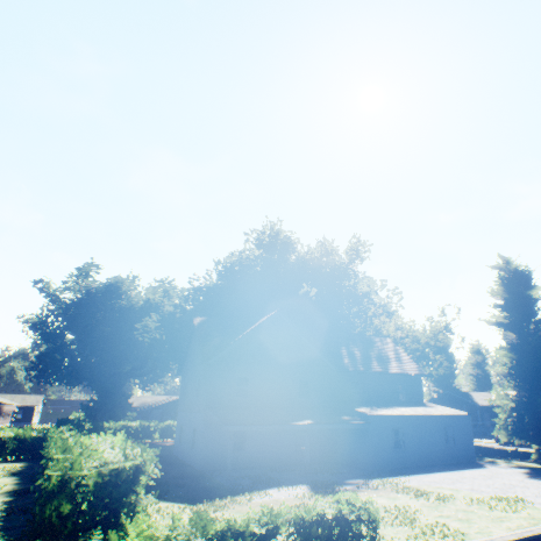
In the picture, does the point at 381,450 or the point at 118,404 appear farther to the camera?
the point at 118,404

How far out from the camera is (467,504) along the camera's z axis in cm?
1461

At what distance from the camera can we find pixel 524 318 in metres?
27.1

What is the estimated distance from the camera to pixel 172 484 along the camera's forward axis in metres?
20.0

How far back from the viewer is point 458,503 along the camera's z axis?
14.8 meters

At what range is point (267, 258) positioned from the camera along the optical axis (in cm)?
5309

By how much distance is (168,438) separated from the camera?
47.2m

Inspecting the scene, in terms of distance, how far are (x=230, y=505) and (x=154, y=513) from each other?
2997 mm

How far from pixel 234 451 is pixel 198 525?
2024 centimetres

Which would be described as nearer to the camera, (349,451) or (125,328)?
(349,451)

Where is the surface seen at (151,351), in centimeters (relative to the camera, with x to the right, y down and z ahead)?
(-1517, 1096, 5021)

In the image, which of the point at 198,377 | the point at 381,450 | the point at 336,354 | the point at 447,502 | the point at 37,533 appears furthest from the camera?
the point at 336,354

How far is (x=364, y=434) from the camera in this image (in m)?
24.7

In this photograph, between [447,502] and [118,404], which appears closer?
[447,502]

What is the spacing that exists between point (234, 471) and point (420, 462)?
514 inches

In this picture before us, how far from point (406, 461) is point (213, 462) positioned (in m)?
13.3

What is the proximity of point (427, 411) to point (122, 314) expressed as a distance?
5190 cm

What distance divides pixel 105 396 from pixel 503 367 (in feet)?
206

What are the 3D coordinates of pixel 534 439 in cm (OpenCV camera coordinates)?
(1812, 1171, 2338)

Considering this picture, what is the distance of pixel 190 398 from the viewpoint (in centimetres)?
3076

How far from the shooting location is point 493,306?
93.5 ft

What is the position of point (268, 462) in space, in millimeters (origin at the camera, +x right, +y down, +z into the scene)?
(-61, 13817, 26230)

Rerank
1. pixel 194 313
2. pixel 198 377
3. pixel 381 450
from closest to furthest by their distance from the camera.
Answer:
pixel 381 450 → pixel 198 377 → pixel 194 313
